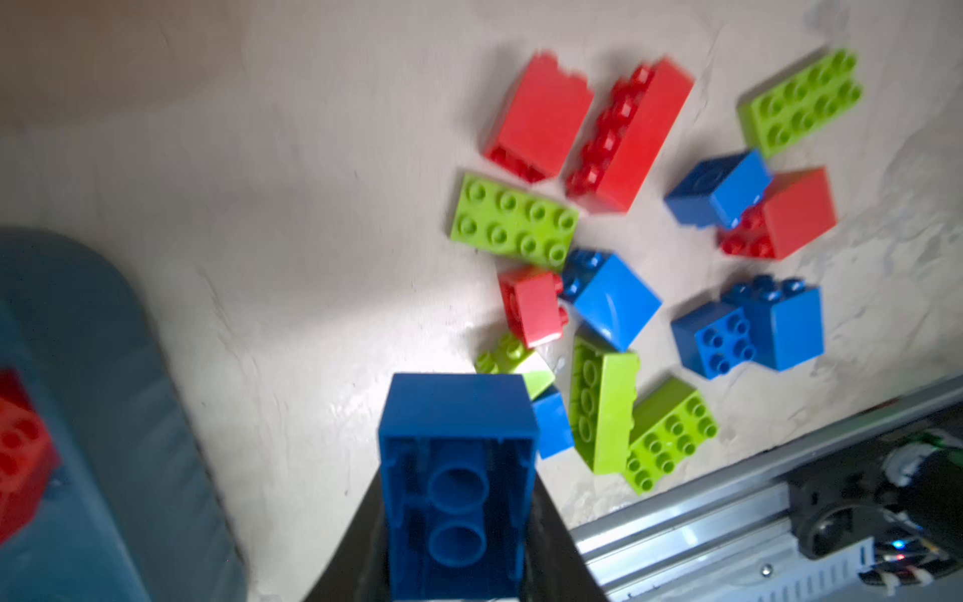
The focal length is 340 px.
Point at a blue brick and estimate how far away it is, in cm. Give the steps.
Position in the image: (724, 186)
Endpoints: (697, 165), (744, 212)
Span in pixels = √((744 - 697)² + (212 - 165)²) = 66 px
Actual span ≈ 3.5 cm
Distance from the camera = focal length × actual span / span in pixels = 340 × 3.5 / 66 = 18.0 cm
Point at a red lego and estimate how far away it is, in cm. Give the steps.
Position in the image: (650, 97)
Endpoints: (598, 119), (659, 150)
Span in pixels = √((659 - 598)² + (150 - 119)²) = 68 px
Actual span ≈ 3.3 cm
Distance from the camera = focal length × actual span / span in pixels = 340 × 3.3 / 68 = 16.5 cm
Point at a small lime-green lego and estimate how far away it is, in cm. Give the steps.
Position in the image: (820, 93)
Endpoints: (789, 77), (818, 128)
Span in pixels = √((818 - 789)² + (128 - 77)²) = 59 px
Actual span ≈ 3.2 cm
Distance from the camera = focal length × actual span / span in pixels = 340 × 3.2 / 59 = 18.4 cm
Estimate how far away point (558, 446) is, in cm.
18.1
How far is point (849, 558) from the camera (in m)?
0.273
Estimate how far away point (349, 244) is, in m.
0.175
